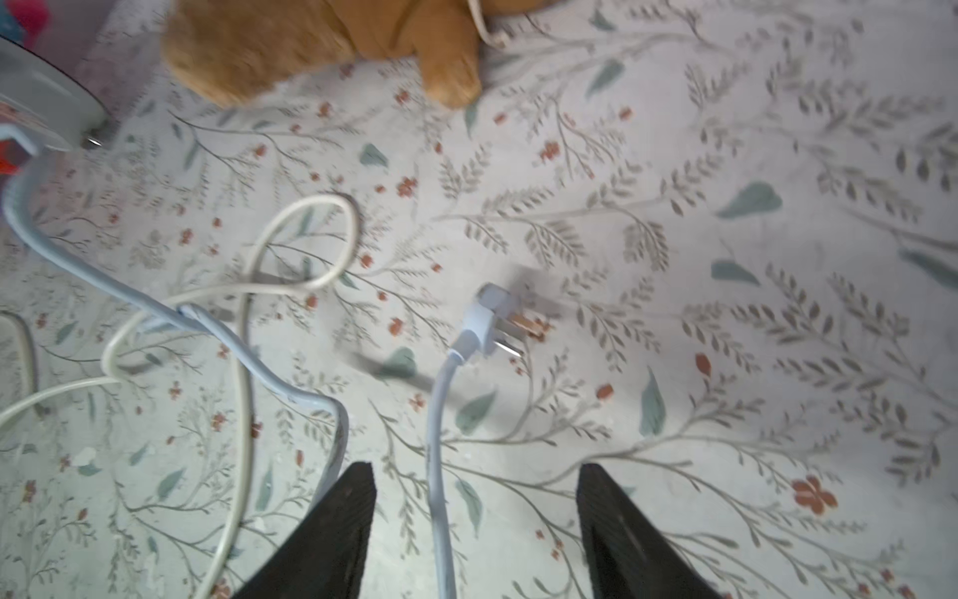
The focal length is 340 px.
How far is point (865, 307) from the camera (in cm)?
15.9
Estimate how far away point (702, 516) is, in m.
0.159
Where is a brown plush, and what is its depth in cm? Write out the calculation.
Location: (237, 46)
Opposite edges: (162, 53), (476, 53)
Apparent size = 476 - 162 = 314 px
Real size ≈ 20.1 cm
Depth = focal length · real size / apparent size = 340 · 20.1 / 314 = 21.8 cm
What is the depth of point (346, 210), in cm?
26.1
